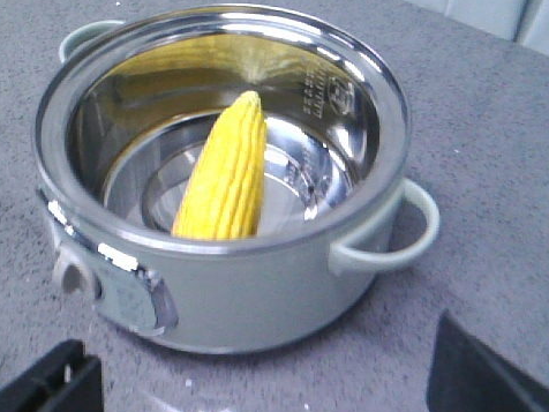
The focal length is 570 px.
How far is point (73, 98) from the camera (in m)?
0.380
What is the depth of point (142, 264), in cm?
30.5
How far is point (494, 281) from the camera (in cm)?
43.9
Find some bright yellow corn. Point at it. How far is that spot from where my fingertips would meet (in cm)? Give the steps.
Where the fingertips would meet: at (266, 376), depth: about 11.7 cm
Bright yellow corn: at (223, 199), depth: about 36.6 cm
Forward = object depth - fingertip depth = 36.6 - 11.7 = 24.9 cm
Right of the fingertips: about -2.1 cm
Down from the fingertips: about -4.6 cm
Straight-line distance = sqrt(forward^2 + right^2 + down^2) = sqrt(24.9^2 + (-2.1)^2 + (-4.6)^2) = 25.4 cm
